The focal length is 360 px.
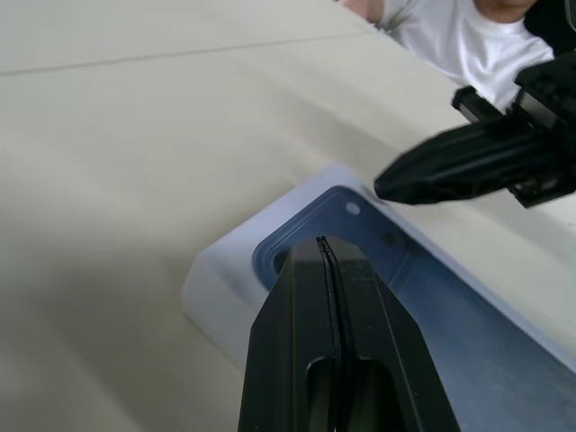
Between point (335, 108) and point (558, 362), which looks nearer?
point (558, 362)

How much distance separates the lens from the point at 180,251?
139 mm

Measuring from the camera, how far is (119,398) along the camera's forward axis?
10.0cm

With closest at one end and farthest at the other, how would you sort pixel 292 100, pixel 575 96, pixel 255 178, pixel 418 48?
pixel 575 96 < pixel 255 178 < pixel 292 100 < pixel 418 48

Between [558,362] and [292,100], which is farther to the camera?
[292,100]

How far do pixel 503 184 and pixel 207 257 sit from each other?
0.441 ft

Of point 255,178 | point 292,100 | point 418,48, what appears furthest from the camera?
point 418,48

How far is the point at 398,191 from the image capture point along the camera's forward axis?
0.16m

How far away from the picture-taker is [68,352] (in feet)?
0.34

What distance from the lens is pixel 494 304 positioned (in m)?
0.17

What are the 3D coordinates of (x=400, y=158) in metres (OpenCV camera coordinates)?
(0.053, -0.028, 0.167)

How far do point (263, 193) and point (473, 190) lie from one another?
10.0 centimetres

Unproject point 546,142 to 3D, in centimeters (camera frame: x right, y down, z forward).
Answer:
(11.1, -3.2, 15.0)

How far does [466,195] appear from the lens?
0.16 m

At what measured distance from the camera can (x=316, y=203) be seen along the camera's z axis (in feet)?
0.52

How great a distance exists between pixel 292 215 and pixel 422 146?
0.07 metres

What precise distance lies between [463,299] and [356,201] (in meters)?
0.07

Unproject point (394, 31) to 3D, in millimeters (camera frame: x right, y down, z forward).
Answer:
(266, -470, 882)

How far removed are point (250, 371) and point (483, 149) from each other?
0.473 ft

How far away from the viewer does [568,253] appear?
0.924 ft

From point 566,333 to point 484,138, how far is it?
0.14m

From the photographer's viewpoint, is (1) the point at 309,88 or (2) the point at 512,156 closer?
(2) the point at 512,156

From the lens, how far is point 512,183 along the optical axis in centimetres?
16.0
